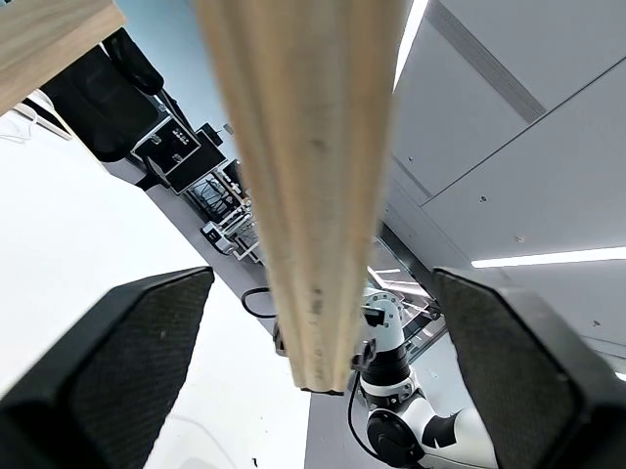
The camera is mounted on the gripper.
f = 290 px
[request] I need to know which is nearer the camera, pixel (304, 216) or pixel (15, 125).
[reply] pixel (304, 216)
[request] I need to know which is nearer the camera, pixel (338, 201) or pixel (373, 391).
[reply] pixel (338, 201)
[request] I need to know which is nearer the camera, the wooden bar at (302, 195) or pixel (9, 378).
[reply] wooden bar at (302, 195)
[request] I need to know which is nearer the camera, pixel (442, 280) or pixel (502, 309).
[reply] pixel (502, 309)
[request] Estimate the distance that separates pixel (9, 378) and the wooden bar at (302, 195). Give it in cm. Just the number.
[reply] 26.3
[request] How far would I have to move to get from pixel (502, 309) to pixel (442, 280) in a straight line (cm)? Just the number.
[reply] 3.1
